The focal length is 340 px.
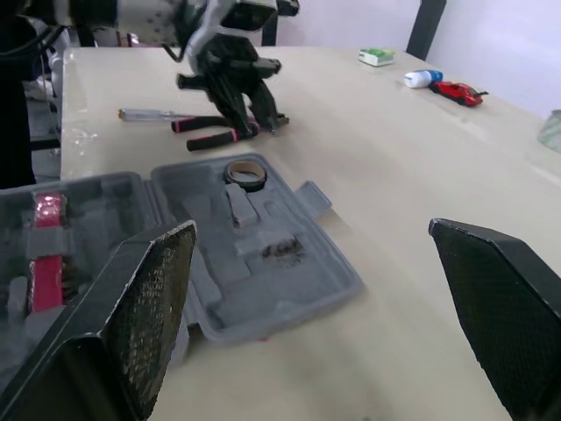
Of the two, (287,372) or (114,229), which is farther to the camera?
(114,229)

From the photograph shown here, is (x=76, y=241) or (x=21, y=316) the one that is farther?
(x=76, y=241)

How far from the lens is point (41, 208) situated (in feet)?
0.89

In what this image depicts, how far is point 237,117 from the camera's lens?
329 mm

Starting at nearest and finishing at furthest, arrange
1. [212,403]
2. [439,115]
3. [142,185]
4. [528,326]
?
[528,326]
[212,403]
[142,185]
[439,115]

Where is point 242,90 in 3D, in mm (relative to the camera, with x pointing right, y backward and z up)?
(-40, -362, 124)

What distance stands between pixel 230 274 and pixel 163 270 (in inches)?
7.17

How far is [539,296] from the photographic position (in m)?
0.06

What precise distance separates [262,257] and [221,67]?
7.24 inches

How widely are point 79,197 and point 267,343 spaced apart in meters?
0.20

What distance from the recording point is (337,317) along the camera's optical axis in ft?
0.83

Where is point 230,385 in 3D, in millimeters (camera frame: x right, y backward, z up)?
(-30, -205, -106)

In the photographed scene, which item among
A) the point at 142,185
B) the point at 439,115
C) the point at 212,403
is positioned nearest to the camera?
the point at 212,403

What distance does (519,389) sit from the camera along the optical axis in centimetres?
6.5

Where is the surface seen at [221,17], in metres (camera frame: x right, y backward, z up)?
(-0.052, -0.301, 0.168)

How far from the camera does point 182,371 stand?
20.6cm

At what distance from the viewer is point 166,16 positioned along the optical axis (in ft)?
1.16

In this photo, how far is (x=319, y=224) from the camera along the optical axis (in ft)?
1.01

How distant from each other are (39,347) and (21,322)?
0.19 metres

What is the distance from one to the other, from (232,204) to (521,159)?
1.524 feet

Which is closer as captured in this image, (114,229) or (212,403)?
(212,403)

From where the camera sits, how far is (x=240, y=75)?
342 mm

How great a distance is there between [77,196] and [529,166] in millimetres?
588
